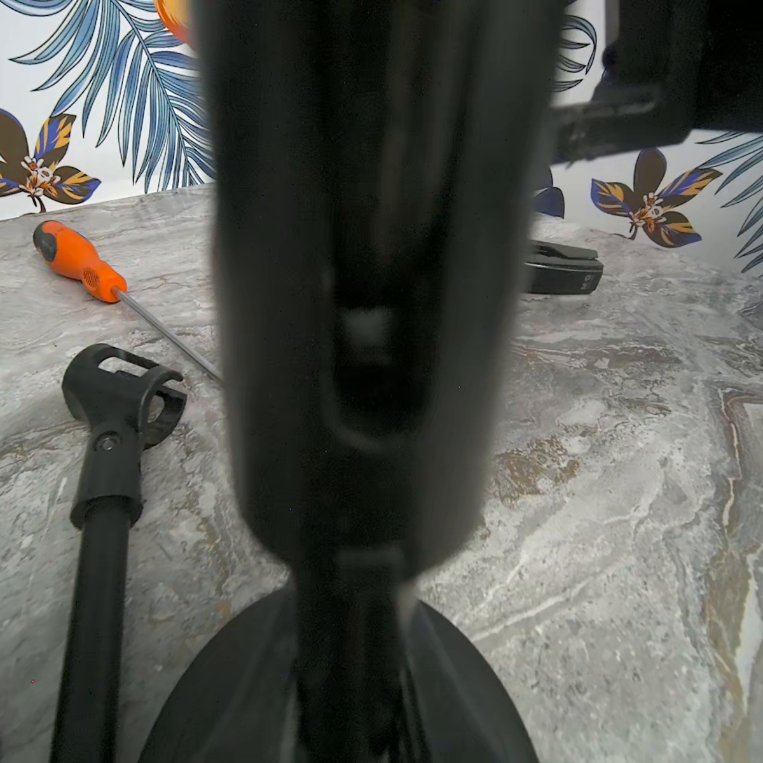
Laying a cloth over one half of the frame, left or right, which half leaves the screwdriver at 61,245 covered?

Left

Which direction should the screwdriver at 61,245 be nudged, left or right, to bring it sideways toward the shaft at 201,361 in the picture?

Right

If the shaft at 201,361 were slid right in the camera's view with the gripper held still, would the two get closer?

Yes

